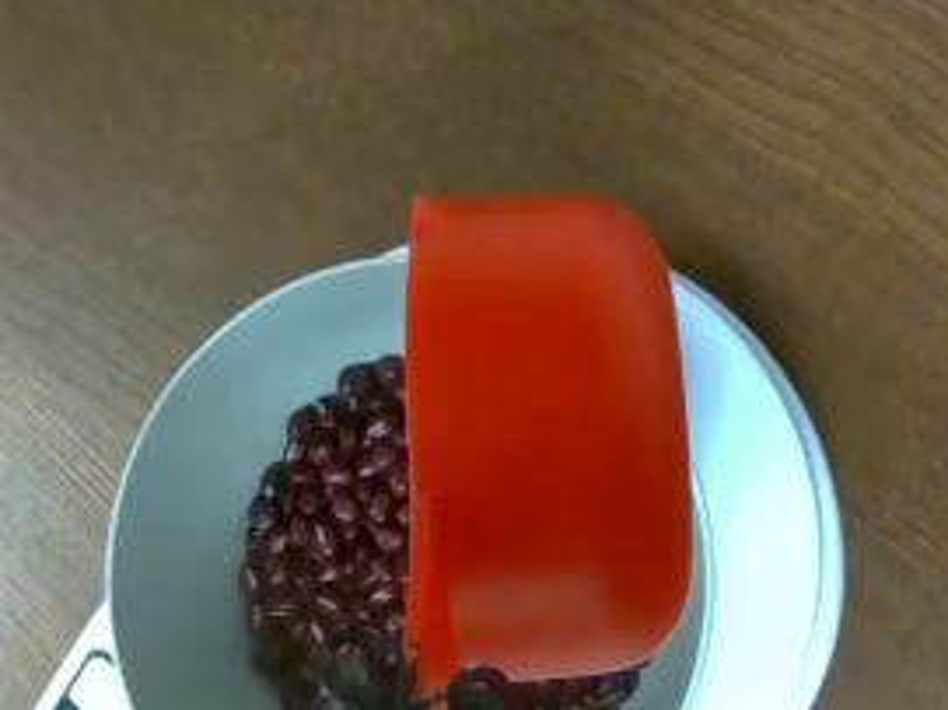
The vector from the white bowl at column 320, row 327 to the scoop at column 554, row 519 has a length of 0.138m.
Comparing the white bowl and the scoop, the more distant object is the white bowl.
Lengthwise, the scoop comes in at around 0.051m.
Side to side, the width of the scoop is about 0.028m.
